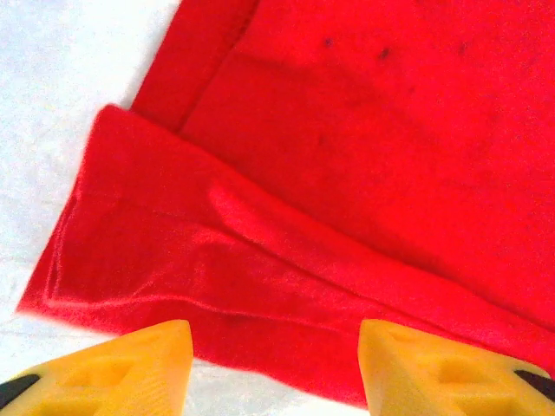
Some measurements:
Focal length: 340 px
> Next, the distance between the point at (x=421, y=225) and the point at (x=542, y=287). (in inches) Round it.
Best guess: 3 inches.
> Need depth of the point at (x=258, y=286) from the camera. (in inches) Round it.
The point at (x=258, y=286) sits about 5 inches away.
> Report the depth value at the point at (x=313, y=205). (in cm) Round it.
It's about 11 centimetres away.
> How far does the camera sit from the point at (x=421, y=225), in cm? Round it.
About 12 centimetres.
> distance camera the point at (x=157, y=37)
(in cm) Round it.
Its depth is about 9 centimetres.
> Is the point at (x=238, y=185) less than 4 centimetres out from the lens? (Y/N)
N
